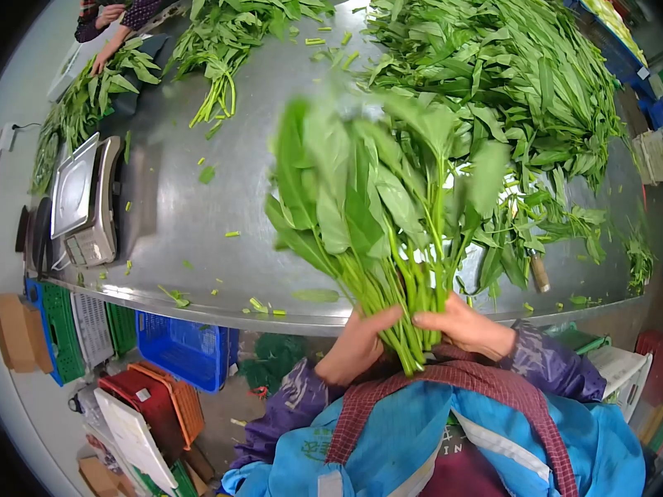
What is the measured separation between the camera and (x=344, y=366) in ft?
0.913

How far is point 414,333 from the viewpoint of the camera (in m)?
0.266

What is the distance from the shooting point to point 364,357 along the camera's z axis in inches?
10.97

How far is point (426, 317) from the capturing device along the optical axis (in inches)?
10.27

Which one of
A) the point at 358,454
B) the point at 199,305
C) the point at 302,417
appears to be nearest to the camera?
the point at 358,454

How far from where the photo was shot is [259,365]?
4.000ft

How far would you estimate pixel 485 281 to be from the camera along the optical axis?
387mm

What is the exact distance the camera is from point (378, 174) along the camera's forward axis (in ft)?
0.810

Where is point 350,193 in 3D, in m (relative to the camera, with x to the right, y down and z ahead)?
(0.017, -0.049, 0.226)

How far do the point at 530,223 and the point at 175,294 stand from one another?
29.19 inches

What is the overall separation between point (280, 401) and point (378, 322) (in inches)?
6.25

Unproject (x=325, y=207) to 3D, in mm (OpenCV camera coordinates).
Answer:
(-5, -34, 215)

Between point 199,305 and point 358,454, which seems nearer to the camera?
point 358,454

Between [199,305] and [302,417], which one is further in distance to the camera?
[199,305]

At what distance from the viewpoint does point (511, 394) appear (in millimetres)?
176

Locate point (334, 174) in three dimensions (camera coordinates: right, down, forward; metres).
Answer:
(0.002, -0.058, 0.194)

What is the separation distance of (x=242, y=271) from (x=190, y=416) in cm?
134.4

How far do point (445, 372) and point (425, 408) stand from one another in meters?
0.062

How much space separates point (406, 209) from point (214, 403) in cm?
162.0

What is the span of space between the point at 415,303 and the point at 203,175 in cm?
46.0

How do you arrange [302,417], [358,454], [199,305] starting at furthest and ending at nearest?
[199,305] → [302,417] → [358,454]

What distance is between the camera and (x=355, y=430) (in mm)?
191
